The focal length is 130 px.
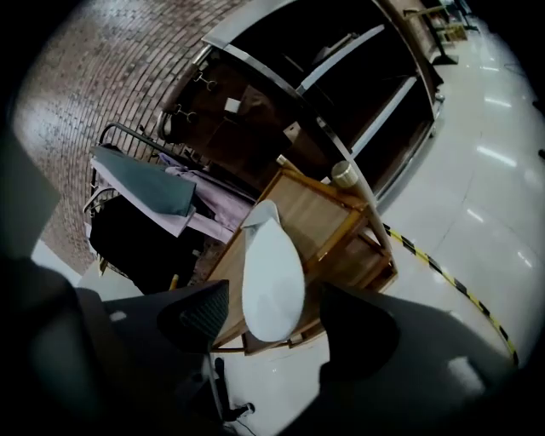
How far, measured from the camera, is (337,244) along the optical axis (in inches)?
5.08

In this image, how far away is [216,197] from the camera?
0.442m

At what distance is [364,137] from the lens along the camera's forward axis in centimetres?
38.7

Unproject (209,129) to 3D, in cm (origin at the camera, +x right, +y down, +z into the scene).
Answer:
(-18.8, -25.6, 30.4)

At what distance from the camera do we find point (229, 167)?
1.283 ft

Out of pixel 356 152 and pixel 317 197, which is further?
pixel 356 152

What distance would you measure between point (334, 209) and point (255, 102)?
315 millimetres

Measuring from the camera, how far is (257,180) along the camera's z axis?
43.1cm

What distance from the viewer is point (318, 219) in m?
0.170

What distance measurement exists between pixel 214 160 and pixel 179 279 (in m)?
0.607

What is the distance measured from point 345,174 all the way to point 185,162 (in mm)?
605

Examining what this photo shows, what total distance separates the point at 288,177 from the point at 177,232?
0.399 m

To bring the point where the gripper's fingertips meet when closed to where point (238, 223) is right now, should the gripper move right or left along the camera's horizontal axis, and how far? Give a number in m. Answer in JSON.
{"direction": "left", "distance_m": 0.144}

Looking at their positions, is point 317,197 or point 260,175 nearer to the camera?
point 317,197

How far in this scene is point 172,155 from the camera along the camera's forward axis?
17.04 inches

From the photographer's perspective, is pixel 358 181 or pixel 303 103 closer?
pixel 358 181

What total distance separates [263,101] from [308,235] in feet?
1.107

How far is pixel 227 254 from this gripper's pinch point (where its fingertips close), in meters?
0.345

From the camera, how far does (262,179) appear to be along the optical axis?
16.62 inches

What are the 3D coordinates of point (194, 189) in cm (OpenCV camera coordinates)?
(-24.6, -9.0, 35.5)

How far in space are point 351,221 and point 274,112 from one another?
34.1 centimetres

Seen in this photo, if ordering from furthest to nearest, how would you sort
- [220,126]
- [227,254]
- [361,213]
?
[227,254], [220,126], [361,213]

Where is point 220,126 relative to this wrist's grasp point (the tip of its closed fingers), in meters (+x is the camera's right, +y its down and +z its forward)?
(-0.128, -0.282, 0.159)

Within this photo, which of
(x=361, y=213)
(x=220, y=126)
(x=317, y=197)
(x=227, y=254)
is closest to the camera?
(x=361, y=213)

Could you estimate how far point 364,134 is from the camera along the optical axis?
0.391 m

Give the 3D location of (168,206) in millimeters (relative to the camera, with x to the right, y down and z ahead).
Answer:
(-319, -36, 321)

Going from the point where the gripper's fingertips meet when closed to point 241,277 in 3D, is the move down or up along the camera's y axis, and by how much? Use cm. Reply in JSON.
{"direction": "down", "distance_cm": 8.6}
